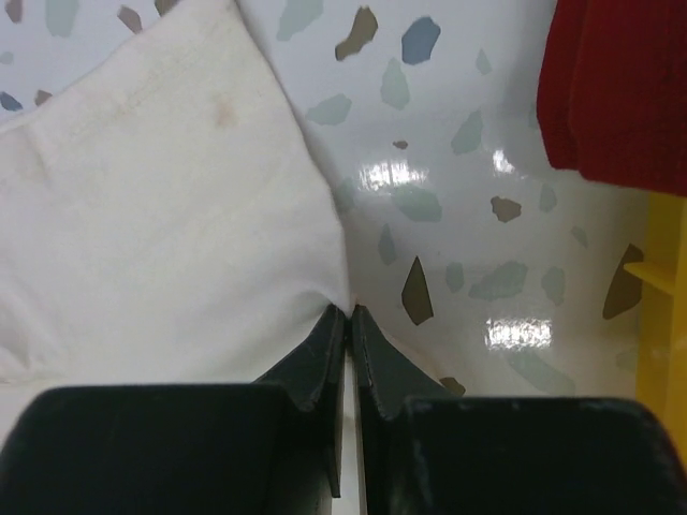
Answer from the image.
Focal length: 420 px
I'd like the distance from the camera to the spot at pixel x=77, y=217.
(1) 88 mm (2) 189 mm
2

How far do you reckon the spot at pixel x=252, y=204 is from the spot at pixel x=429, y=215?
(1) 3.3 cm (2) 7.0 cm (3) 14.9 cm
2

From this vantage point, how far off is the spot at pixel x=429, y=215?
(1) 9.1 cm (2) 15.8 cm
2

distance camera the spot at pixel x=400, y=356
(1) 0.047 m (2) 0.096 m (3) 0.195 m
2

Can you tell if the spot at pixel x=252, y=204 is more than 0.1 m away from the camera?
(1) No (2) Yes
2

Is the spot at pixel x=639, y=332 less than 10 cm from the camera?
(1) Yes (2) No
2

